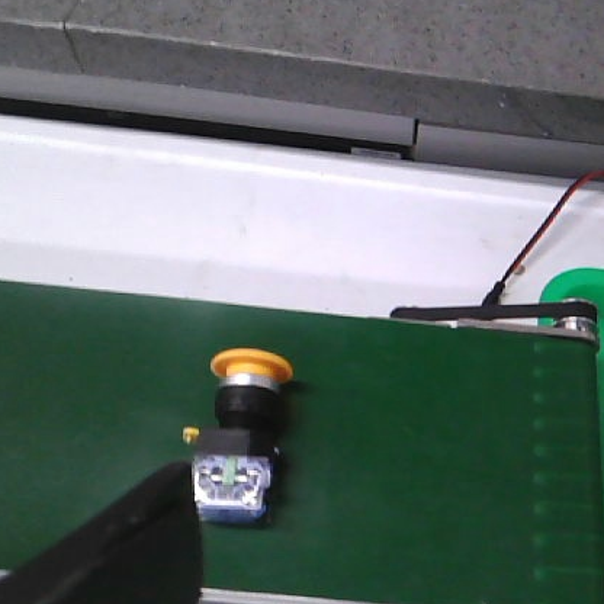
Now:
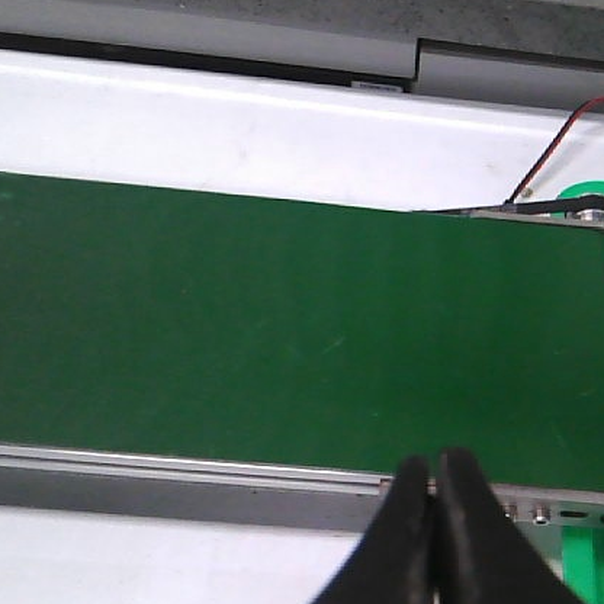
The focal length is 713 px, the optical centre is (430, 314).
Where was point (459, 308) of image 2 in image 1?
[443, 425]
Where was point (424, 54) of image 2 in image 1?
[423, 127]
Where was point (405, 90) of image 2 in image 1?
[404, 157]
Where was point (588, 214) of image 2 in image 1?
[573, 321]
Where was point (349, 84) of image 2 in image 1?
[349, 151]
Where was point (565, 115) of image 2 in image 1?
[563, 185]
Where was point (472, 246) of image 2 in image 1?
[459, 356]
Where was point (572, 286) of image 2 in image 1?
[554, 401]
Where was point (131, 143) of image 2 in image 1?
[135, 218]
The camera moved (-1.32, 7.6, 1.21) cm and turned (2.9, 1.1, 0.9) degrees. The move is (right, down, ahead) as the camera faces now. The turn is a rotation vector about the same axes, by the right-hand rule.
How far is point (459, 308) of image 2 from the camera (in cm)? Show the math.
Same point in image 1: (443, 425)
Lens distortion: small
Corrected for the turn = (443, 425) rotated by (-2.9, -1.1, -0.9) degrees = (431, 462)
Shift in y = 462 - 308 = 154 px
Pixels from centre = 462 - 314 = 148 px
Depth = (focal length * move down - pixels from centre * move ahead) / shift = (713 * 7.6 - 148 * 1.21) / 154 = (5418.8 - 179.08) / 154 = 5239.72 / 154 = 34.0 cm
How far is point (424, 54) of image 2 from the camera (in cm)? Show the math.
Same point in image 1: (423, 127)
Lens distortion: small
Corrected for the turn = (423, 127) rotated by (-2.9, -1.1, -0.9) degrees = (407, 165)
Shift in y = 165 - 54 = 111 px
Pixels from centre = 165 - 314 = -149 px
Depth = (focal length * move down - pixels from centre * move ahead) / shift = (713 * 7.6 - (-149) * 1.21) / 111 = (5418.8 - (-180.29)) / 111 = 5599.09 / 111 = 50.4 cm
